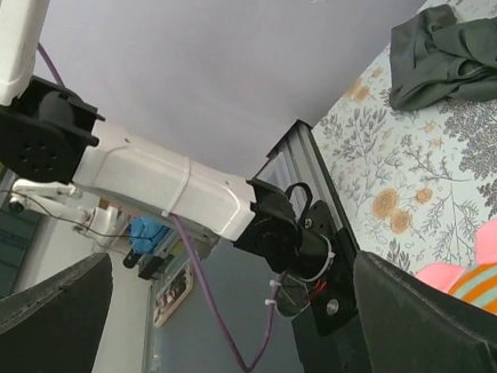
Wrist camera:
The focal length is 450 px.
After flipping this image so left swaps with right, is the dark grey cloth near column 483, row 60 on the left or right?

left

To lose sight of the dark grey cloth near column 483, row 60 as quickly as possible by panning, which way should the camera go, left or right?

left

